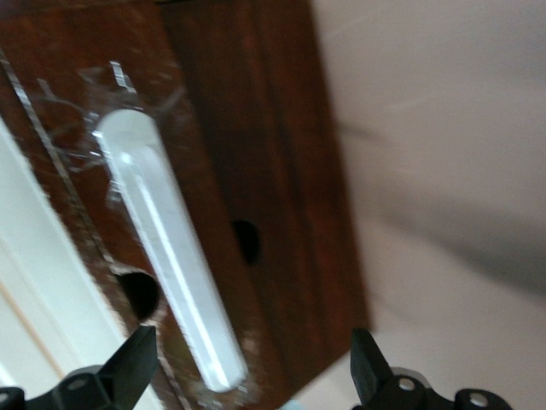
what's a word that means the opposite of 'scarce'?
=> Abundant or plentiful
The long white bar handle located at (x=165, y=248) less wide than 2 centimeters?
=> No.
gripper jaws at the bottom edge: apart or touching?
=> Apart
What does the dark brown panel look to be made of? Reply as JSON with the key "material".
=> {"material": "wood"}
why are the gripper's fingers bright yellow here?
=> They aren't yellow, the gripper's fingers are black.
